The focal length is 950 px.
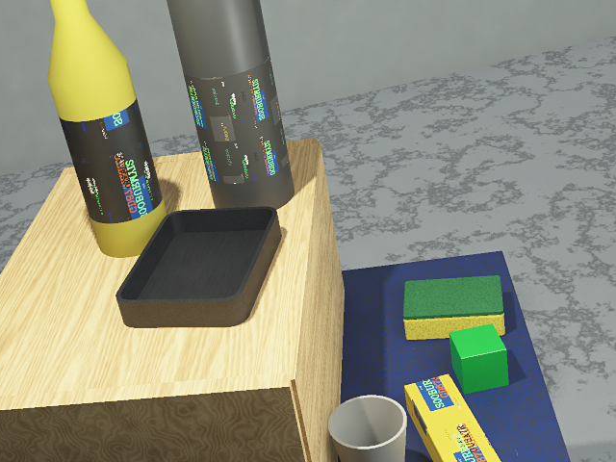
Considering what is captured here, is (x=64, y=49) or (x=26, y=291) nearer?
(x=64, y=49)

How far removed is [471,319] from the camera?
1.090 meters

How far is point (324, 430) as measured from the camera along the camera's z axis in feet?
2.920

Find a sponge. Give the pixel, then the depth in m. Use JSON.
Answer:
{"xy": [451, 306], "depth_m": 1.101}

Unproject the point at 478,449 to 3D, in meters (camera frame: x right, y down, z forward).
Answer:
(0.161, 0.205, 0.902)

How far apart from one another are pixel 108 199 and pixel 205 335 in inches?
7.52

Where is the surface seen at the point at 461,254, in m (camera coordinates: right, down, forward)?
(0.408, 0.063, 2.547)

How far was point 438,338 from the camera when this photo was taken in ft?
3.640

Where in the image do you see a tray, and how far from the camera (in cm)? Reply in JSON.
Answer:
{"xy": [201, 269], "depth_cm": 90.5}

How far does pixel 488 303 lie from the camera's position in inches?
43.11

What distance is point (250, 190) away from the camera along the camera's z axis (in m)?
0.970

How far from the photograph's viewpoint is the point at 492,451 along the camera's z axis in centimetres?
89.6

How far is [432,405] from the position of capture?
963 mm

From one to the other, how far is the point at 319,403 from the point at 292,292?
10.7 centimetres

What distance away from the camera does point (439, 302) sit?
3.646 ft

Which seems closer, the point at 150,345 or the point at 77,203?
the point at 150,345

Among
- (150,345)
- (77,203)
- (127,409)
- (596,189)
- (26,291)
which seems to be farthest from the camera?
(596,189)

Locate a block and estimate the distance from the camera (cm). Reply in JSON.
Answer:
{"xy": [478, 358], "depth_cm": 100.1}

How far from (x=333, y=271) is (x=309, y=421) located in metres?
0.337

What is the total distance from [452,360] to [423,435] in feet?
0.389
